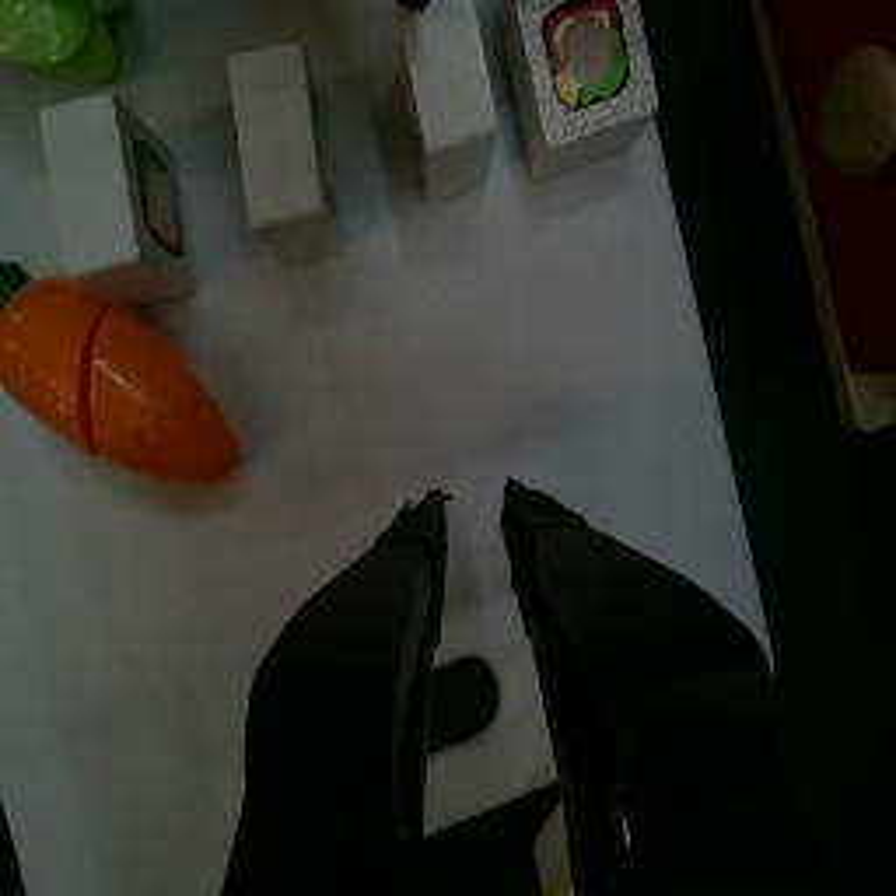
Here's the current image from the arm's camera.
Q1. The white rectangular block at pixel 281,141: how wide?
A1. ~0.9 inches.

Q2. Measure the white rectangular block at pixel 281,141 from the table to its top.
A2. ~1.5 inches.

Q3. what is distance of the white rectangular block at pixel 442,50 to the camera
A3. ~6.3 inches.

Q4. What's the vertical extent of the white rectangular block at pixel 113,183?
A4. ~1.4 inches.

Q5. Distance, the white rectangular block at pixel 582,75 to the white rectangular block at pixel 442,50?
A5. ~1.8 inches.

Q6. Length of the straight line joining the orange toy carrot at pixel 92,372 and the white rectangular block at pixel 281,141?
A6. ~3.1 inches.

